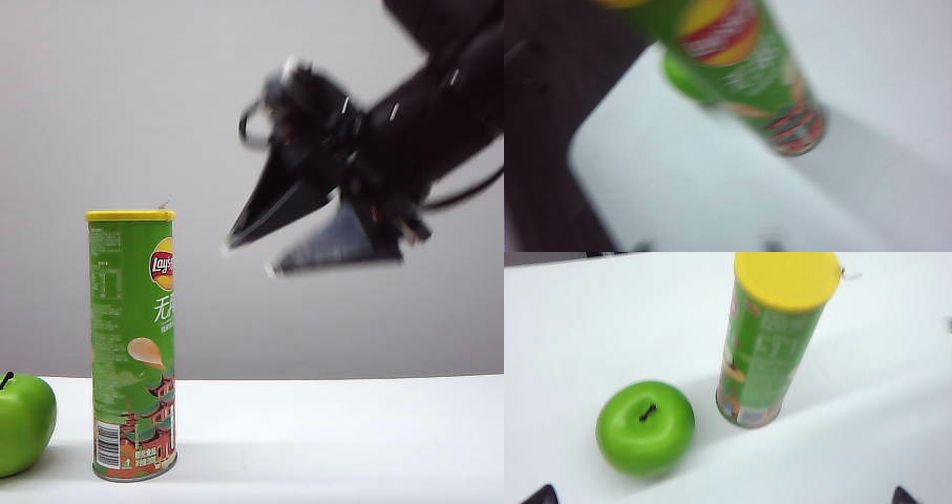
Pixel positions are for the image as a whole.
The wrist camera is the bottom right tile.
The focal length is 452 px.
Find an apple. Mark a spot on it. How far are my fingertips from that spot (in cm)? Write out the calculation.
Where the fingertips would meet: at (722, 503), depth ≈ 9.5 cm
Apple: at (644, 427), depth ≈ 36.4 cm
Ahead = object depth - fingertip depth = 36.4 - 9.5 = 26.9 cm
Right of the fingertips ≈ -8.8 cm
Down from the fingertips ≈ 4.7 cm
Straight-line distance = sqrt(ahead^2 + right^2 + down^2) = sqrt(26.9^2 + (-8.8)^2 + 4.7^2) = 28.7 cm
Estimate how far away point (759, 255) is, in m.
0.299
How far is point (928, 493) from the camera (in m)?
0.435
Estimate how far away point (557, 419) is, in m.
0.424
